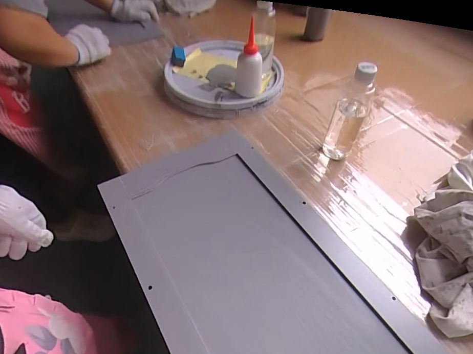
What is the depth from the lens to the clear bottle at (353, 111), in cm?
55.4
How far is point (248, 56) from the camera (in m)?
0.61
